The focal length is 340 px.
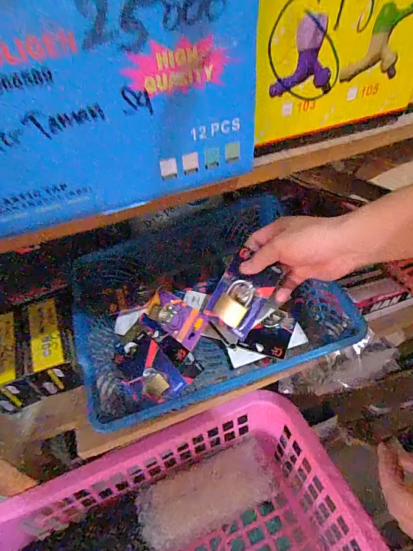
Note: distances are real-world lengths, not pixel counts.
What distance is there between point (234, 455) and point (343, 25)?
0.49 meters

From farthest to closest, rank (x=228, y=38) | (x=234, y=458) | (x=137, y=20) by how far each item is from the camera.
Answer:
(x=234, y=458) → (x=228, y=38) → (x=137, y=20)

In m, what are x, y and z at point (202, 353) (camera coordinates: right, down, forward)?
(-0.005, 0.097, 0.421)

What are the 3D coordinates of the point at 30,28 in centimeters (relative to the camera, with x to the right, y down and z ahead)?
(-7.8, -10.8, 14.9)

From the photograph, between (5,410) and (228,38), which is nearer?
(228,38)

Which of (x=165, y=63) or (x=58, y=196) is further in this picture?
(x=58, y=196)

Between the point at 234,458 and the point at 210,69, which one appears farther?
the point at 234,458

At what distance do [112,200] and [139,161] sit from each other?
3.1 cm

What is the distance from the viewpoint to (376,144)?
30.2 centimetres

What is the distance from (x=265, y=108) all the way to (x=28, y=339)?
374 mm

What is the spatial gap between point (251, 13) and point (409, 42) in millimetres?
140

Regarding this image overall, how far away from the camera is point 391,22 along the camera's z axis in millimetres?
229

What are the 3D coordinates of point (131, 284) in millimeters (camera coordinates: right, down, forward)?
(-103, 12, 470)

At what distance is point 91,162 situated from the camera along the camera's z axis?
199 millimetres

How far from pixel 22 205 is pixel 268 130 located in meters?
0.18

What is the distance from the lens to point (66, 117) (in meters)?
0.18

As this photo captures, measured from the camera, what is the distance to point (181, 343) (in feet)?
1.34

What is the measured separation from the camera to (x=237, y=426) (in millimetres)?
470

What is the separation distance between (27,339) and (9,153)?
0.996 feet

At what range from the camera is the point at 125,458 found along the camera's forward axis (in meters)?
0.42

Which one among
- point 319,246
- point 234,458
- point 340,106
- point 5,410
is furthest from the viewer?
point 234,458

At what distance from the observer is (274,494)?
1.548 ft

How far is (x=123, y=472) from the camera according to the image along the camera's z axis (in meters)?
0.43
